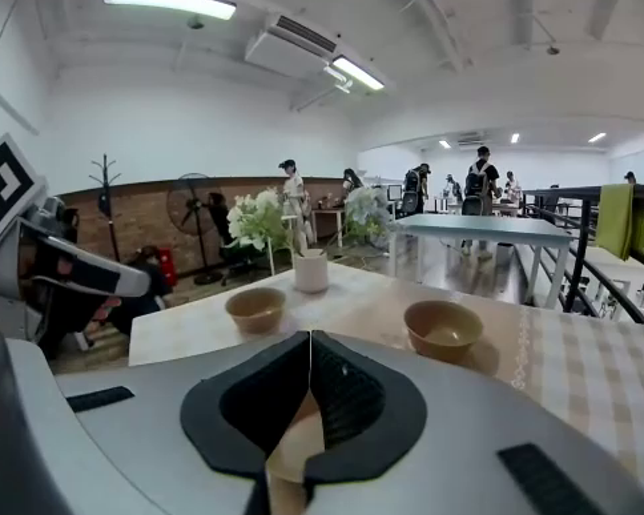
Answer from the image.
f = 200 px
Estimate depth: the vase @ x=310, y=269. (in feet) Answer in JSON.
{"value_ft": 1.5}

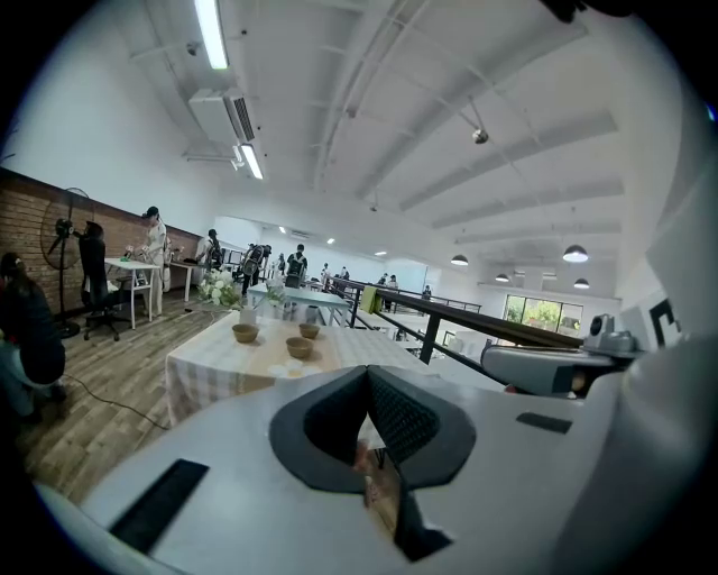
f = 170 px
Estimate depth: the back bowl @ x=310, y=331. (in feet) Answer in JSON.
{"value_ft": 2.5}

